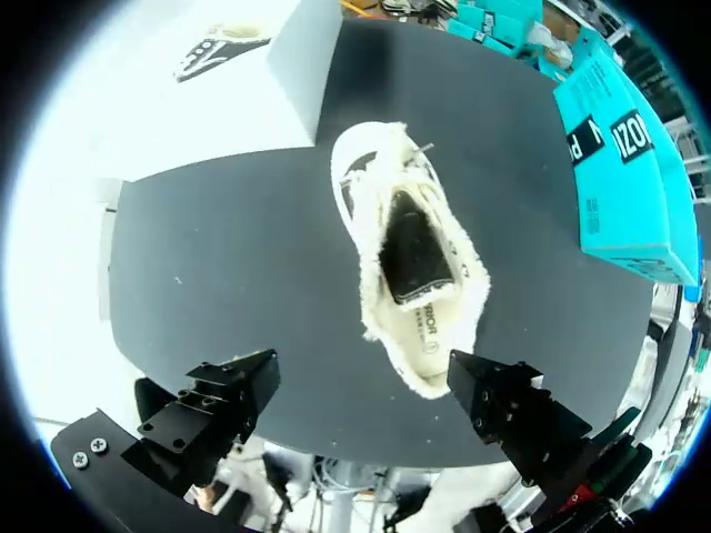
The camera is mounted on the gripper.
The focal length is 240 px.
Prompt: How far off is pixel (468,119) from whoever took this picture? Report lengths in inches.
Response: 8.6 in from the camera.

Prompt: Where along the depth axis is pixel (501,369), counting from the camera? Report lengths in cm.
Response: Its depth is about 7.3 cm.

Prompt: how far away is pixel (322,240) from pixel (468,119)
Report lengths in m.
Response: I'd say 0.229 m.

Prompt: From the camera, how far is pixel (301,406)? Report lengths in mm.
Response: I'd say 246 mm.

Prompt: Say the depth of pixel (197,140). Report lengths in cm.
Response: The camera is 17.7 cm from pixel (197,140).

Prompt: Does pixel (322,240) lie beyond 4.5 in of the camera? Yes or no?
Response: Yes.

